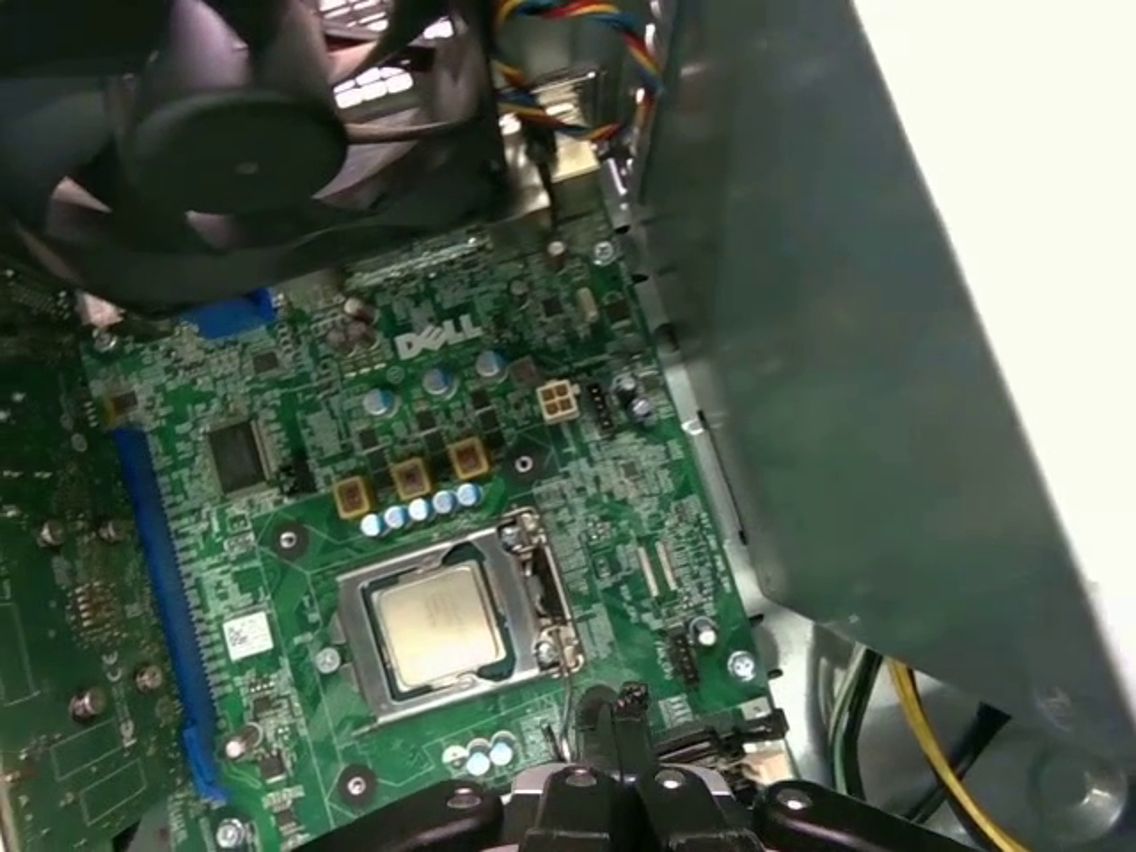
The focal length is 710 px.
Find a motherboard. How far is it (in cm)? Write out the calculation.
Pixel: (423, 519)
Edge pixels: (161, 603), (689, 448)
Size in pixels = √((689 - 161)² + (603 - 448)²) = 550 px
True size ≈ 16.2 cm
Distance = focal length · true size / size in pixels = 710 · 16.2 / 550 = 20.9 cm
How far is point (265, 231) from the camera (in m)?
0.16
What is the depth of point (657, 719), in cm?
20.7
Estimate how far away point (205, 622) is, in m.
0.21
